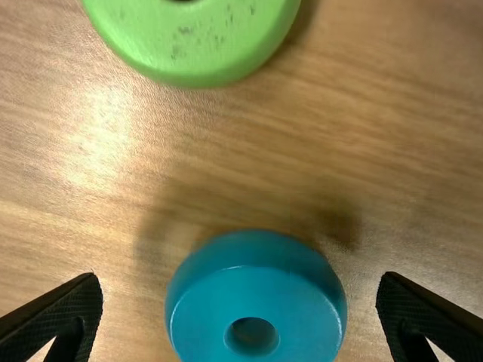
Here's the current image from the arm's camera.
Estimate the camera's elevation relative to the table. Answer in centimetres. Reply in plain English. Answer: The camera is at 9.2 centimetres.
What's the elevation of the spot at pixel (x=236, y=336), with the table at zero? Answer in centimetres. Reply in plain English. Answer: It's 1.6 centimetres up.
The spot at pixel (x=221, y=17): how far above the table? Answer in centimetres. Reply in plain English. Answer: Its height is 2.0 centimetres.
